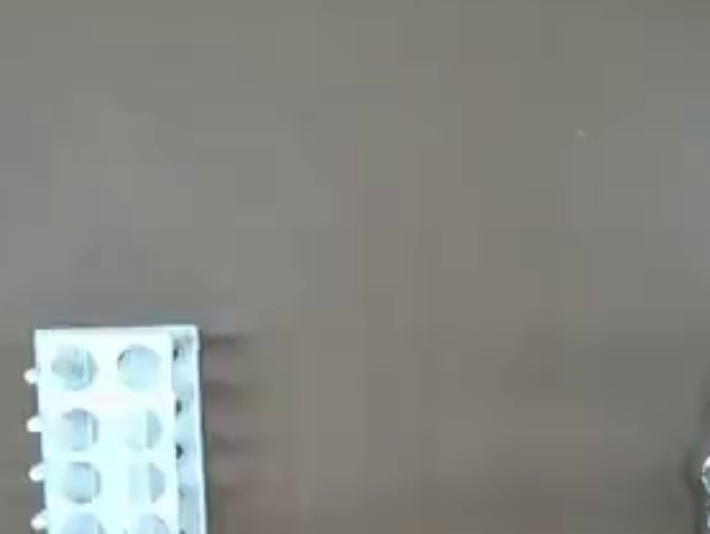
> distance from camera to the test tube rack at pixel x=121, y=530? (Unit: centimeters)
The z-distance from the camera to the test tube rack at pixel x=121, y=530 is 51.1 cm.
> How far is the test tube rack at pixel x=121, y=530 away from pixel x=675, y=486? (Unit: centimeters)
The test tube rack at pixel x=121, y=530 and pixel x=675, y=486 sit about 33.8 cm from each other.
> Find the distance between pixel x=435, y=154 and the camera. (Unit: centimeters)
Pixel x=435, y=154 has a depth from the camera of 61.1 cm.
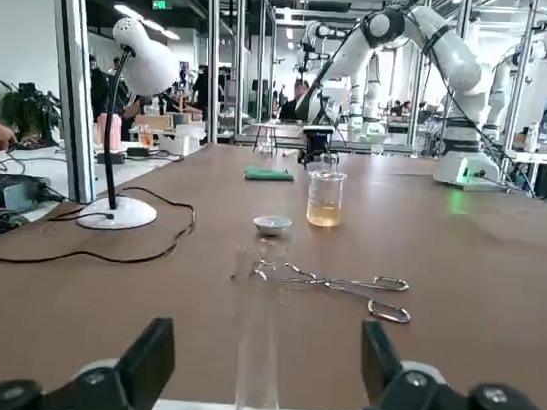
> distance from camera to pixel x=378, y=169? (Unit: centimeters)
The z-distance from the camera to pixel x=378, y=169 is 148.2 cm.
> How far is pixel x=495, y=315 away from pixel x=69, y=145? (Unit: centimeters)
Pixel x=495, y=315 and pixel x=69, y=145 sit about 80.0 cm from each other.
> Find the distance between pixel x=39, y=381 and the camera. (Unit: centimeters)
Pixel x=39, y=381 has a depth from the camera of 32.4 cm.
